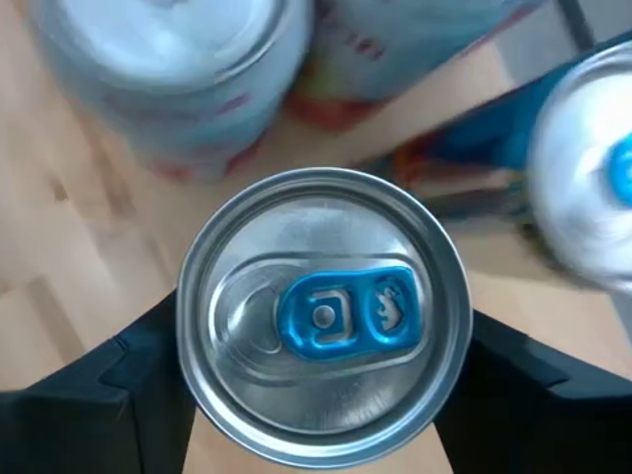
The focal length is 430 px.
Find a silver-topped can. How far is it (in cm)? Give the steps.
Pixel: (612, 165)
Endpoints: (613, 48), (613, 290)
Span in the image = 290 − 48 = 242 px
Real span ≈ 5.0 cm
Depth = focal length × real span / span in the image = 430 × 5.0 / 242 = 8.9 cm
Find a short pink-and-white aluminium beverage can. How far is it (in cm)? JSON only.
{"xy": [385, 40], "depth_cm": 11.6}
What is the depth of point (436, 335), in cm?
7.7
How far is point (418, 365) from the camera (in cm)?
7.6
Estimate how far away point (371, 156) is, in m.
0.37
